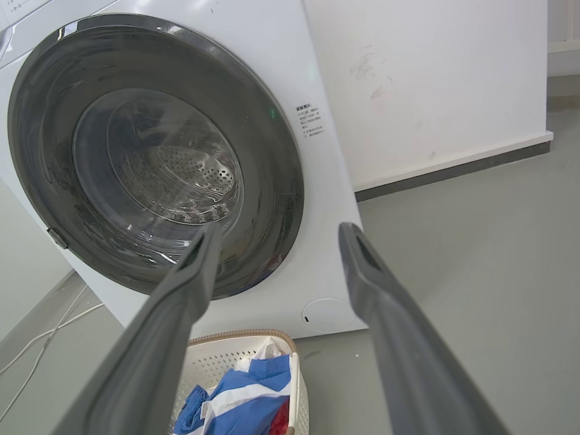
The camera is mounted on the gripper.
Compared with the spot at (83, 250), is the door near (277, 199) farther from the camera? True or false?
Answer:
False
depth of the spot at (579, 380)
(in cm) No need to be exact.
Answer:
48 cm
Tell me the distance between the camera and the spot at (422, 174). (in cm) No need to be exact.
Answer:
108 cm
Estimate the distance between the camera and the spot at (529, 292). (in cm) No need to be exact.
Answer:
64 cm
